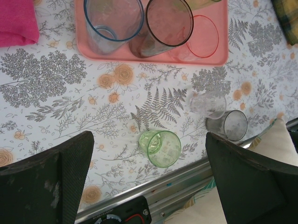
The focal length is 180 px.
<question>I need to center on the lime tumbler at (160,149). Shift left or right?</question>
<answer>Right.</answer>
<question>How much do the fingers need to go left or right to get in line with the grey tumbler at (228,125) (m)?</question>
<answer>Should be 0.182 m to the right.</answer>
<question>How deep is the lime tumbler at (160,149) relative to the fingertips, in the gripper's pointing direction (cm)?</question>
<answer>12.9 cm from the fingertips.</answer>
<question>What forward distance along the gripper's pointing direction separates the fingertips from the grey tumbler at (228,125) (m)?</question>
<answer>Looks like 0.165 m.</answer>
